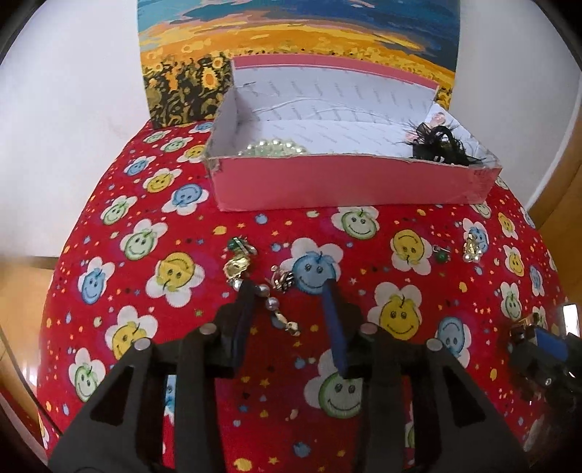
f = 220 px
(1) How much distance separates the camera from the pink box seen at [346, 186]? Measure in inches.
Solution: 5.7 in.
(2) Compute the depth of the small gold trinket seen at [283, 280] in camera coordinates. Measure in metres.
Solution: 0.128 m.
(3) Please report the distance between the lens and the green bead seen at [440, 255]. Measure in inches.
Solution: 5.4 in.
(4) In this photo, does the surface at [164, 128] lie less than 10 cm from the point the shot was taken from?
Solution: No.
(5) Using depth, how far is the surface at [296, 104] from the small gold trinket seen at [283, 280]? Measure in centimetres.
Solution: 22.2 cm.
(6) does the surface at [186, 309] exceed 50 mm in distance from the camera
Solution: Yes.
